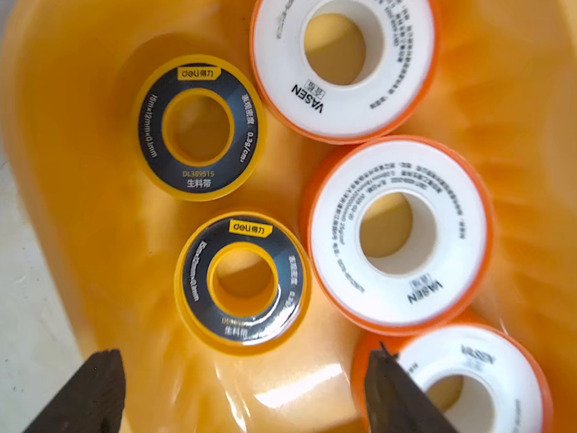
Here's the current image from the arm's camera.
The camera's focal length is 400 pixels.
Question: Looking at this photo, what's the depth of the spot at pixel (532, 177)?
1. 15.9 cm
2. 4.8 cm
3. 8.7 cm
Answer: 1

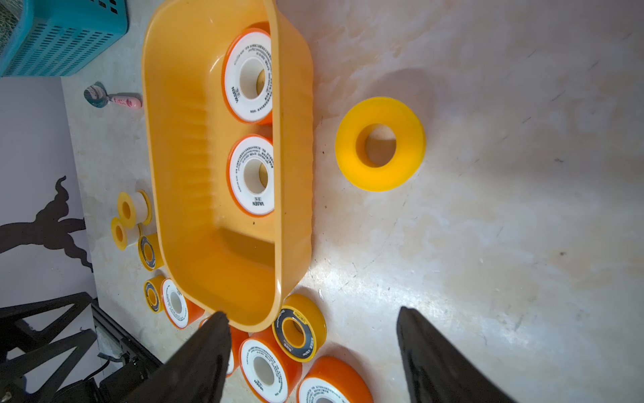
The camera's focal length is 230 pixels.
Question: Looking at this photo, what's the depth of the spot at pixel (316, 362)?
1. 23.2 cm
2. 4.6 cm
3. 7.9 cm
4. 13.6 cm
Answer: 1

